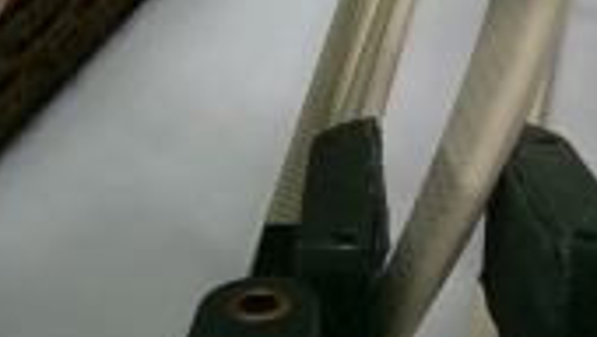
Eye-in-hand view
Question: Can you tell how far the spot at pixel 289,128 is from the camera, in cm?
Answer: It's 22.6 cm away.

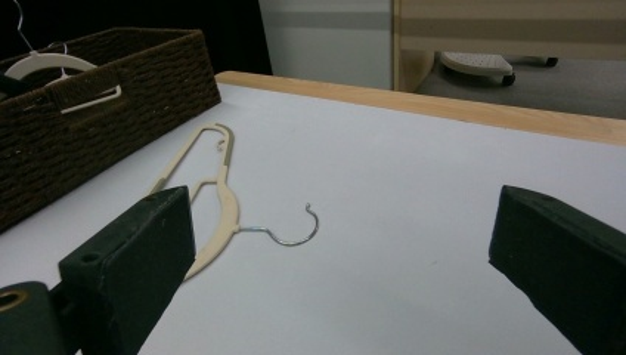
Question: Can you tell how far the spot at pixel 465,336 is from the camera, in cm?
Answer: It's 21.0 cm away.

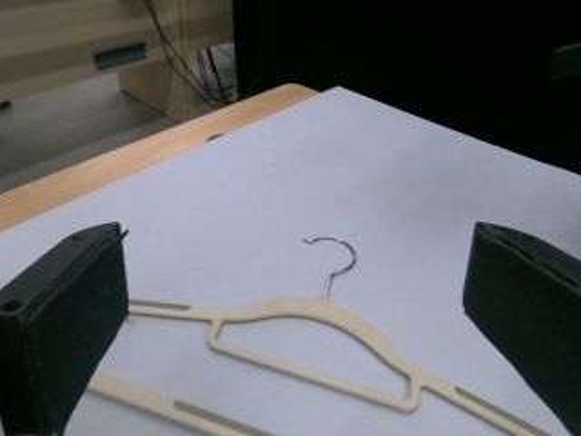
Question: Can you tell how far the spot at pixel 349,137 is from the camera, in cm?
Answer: It's 55.4 cm away.

